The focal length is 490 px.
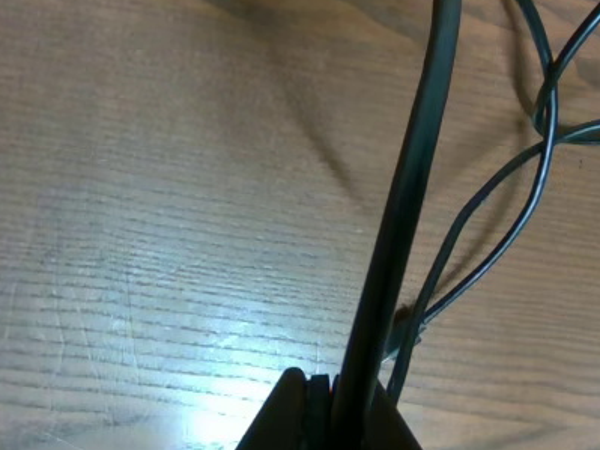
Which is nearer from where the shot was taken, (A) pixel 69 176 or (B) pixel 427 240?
(A) pixel 69 176

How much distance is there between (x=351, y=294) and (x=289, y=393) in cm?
15.2

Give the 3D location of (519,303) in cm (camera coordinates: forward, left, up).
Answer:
(24.4, -11.3, -4.0)

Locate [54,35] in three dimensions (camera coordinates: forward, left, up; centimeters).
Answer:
(19.3, 9.4, 7.3)

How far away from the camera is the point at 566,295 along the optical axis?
247mm

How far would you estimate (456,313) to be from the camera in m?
0.24

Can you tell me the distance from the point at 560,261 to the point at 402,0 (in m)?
0.15

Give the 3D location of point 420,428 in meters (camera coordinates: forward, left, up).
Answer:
(0.251, -0.063, -0.106)

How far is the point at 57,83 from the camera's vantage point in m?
0.20

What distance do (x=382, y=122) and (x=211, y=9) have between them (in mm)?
85

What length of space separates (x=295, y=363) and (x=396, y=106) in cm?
12.9

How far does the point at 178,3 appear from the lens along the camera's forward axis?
0.20 metres

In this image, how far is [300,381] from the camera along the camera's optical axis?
8.6cm

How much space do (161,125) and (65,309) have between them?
89mm

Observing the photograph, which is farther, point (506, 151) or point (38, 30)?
point (506, 151)

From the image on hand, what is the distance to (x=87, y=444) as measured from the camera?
22.9cm

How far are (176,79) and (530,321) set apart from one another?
0.21m

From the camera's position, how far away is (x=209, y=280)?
0.22 metres

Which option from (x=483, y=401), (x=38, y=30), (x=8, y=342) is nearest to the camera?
(x=38, y=30)

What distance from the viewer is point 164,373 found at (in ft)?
0.74

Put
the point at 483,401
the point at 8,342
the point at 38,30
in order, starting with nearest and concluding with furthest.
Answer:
the point at 38,30 → the point at 8,342 → the point at 483,401

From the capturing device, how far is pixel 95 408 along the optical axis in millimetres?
225

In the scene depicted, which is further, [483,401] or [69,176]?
[483,401]
